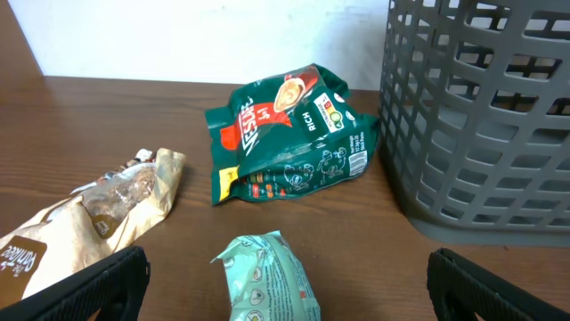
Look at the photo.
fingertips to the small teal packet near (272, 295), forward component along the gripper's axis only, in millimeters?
69 millimeters
